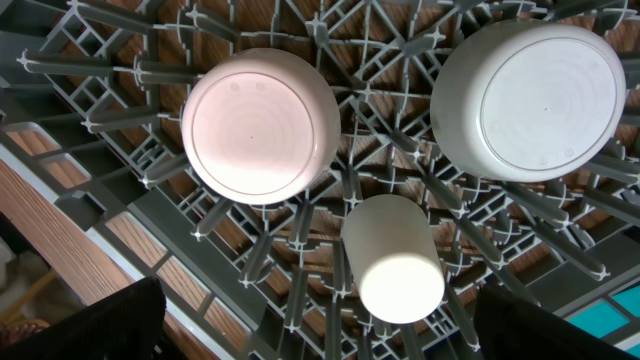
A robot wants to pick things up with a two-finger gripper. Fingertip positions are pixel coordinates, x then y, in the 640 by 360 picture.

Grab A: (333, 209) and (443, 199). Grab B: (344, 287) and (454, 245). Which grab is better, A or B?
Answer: B

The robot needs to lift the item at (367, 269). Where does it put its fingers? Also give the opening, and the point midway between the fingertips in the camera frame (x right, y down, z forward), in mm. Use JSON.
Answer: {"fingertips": [[335, 259], [449, 244]], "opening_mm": 84, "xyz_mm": [52, 53, 240]}

